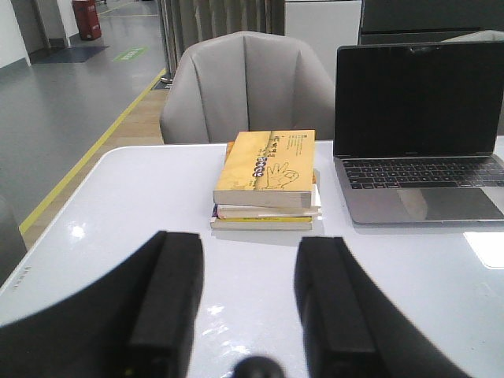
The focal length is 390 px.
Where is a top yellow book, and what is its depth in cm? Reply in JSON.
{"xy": [266, 172], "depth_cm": 60.5}
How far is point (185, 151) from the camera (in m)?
0.827
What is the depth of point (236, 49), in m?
1.071
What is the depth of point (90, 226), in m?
0.613
